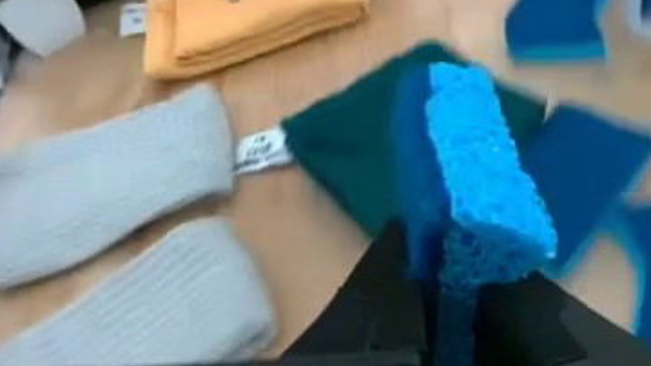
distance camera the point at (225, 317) 31.0 cm.
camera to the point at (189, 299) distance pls 33.1 cm.
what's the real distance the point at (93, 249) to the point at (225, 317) 13.2 cm.
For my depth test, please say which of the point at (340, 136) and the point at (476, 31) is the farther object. The point at (476, 31).
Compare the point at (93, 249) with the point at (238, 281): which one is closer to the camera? The point at (238, 281).
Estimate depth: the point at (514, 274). 7.7 cm.
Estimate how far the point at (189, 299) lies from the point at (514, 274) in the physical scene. 27.7 cm.
